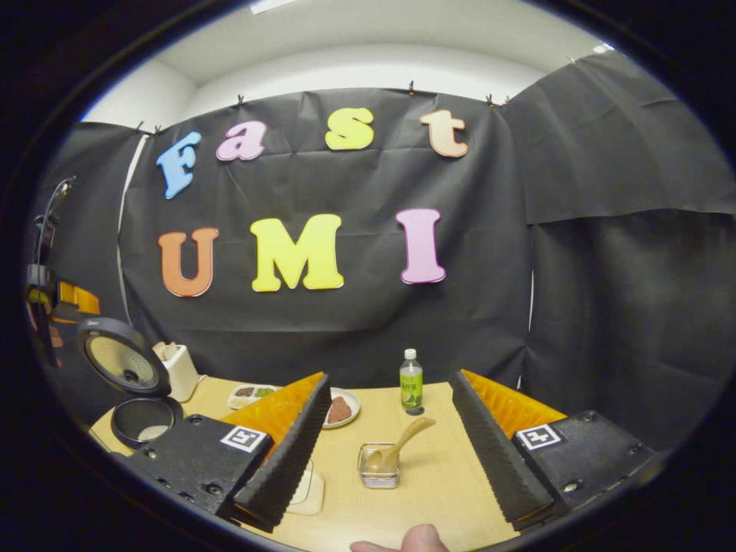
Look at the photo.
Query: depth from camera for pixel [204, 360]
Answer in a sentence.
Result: It's roughly 81.3 cm from the lens.
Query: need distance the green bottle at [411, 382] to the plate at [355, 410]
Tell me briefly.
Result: 19.0 cm
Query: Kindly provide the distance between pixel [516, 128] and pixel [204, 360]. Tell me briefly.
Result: ~184.1 cm
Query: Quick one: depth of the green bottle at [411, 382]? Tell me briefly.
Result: Around 57.2 cm.
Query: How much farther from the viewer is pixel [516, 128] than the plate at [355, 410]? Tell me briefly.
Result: About 21.6 cm.
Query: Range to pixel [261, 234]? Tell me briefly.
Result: 86.7 cm from the camera.
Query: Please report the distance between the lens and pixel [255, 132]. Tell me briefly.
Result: Depth: 83.5 cm.
